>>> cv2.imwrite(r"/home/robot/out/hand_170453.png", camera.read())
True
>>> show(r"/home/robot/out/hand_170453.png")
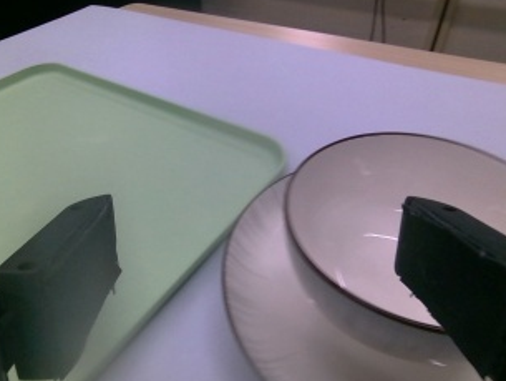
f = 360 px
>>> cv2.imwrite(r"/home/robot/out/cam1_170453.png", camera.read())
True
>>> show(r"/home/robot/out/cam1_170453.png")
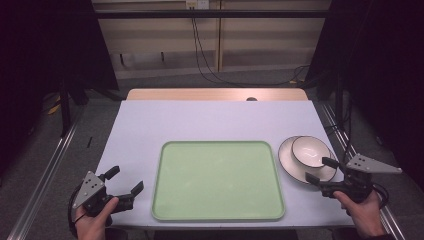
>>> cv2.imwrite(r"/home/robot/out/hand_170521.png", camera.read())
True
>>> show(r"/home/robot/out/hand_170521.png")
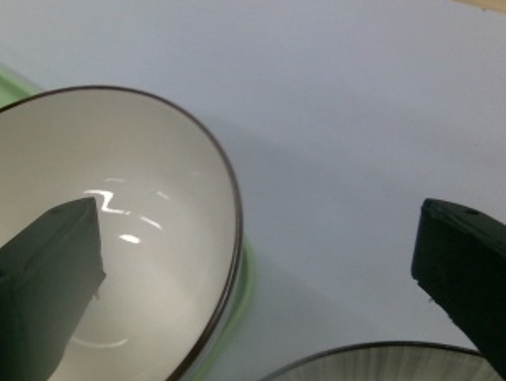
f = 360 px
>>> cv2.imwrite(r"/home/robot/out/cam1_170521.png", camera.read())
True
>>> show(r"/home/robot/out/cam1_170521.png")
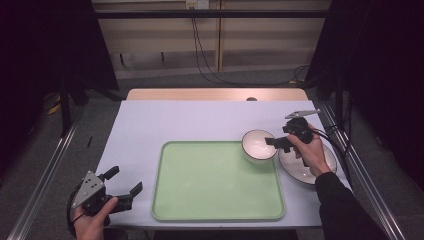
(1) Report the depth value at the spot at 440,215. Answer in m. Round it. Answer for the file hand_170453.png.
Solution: 0.09 meters
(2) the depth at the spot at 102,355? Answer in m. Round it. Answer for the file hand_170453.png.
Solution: 0.18 meters
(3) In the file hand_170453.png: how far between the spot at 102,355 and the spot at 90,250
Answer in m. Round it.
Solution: 0.14 meters
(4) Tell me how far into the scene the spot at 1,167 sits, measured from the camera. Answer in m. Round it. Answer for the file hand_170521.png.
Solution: 0.13 meters
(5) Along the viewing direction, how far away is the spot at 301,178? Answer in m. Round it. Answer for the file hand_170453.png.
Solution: 0.18 meters
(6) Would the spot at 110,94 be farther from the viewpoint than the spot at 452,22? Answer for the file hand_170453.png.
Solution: Nope
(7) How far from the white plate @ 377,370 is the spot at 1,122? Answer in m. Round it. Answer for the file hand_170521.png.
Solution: 0.16 meters
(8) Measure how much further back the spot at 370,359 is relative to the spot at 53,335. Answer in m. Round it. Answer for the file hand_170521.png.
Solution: 0.05 meters
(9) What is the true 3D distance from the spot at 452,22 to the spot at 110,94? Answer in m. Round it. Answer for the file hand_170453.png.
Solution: 1.37 meters
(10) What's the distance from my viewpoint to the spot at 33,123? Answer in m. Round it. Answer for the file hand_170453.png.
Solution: 0.36 meters
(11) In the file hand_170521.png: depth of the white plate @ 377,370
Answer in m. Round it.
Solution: 0.12 meters
